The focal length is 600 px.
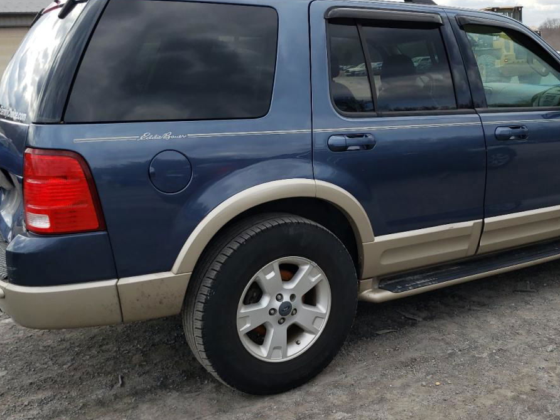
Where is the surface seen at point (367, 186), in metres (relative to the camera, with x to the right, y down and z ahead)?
(0.45, -0.12, 3.09)

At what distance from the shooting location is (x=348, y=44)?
125 inches

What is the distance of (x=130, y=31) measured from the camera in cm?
267

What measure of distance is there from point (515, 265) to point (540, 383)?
0.89m

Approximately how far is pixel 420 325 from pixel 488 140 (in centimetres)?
120

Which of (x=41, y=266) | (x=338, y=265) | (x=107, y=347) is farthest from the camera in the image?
(x=107, y=347)

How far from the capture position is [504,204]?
11.7 ft

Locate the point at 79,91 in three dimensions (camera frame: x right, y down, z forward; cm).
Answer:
(-83, -49, 256)

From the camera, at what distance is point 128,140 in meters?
2.57

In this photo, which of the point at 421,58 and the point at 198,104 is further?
the point at 421,58

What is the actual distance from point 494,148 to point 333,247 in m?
1.23

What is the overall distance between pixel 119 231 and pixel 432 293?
7.99 feet

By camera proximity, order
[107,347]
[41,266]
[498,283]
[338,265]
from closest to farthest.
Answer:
1. [41,266]
2. [338,265]
3. [107,347]
4. [498,283]

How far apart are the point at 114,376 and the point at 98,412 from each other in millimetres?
340

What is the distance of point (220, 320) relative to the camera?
277 centimetres

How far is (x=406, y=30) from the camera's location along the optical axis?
11.1ft

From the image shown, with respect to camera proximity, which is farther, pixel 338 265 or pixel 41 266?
pixel 338 265

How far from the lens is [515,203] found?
362 centimetres

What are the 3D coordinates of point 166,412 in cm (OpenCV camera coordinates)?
(-53, 95, 294)

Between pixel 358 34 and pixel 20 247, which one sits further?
pixel 358 34

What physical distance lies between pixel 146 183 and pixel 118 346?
1443mm

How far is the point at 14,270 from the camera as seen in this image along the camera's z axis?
2.58 m

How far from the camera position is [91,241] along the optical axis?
2.57 meters
